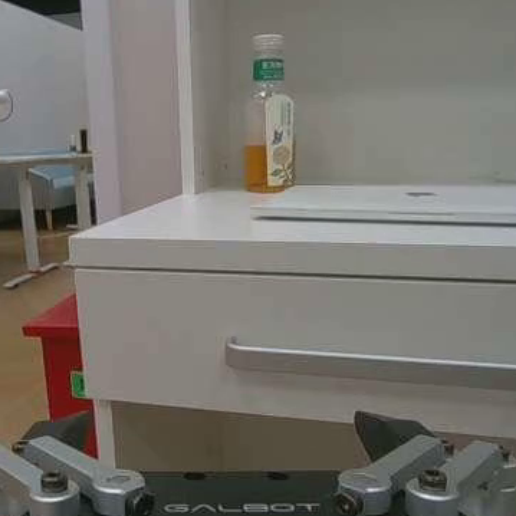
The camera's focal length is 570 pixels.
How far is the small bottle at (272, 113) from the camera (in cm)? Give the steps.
Physical size ≈ 5.8 cm
Opposite edges: (246, 113), (293, 113)
Size in pixels = 293 - 246 = 47 px
Distance from the camera = focal length * physical size / size in pixels = 570 * 5.8 / 47 = 70.3 cm
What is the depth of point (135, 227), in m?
0.47
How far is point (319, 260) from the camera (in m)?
0.39
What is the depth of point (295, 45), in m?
0.86
